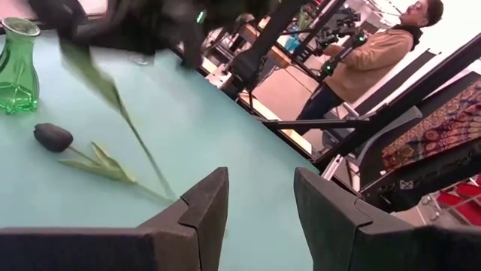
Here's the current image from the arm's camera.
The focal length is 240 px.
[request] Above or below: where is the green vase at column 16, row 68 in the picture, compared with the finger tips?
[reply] In the picture, the green vase at column 16, row 68 is above the finger tips.
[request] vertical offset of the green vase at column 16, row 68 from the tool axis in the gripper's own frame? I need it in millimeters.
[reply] It's 32 millimeters up in the gripper's frame.
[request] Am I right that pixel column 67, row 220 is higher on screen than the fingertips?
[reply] No.
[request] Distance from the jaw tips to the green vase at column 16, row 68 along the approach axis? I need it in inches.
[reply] Close to 9.1 inches.
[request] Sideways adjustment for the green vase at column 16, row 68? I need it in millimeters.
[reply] For the green vase at column 16, row 68: 308 millimeters left.
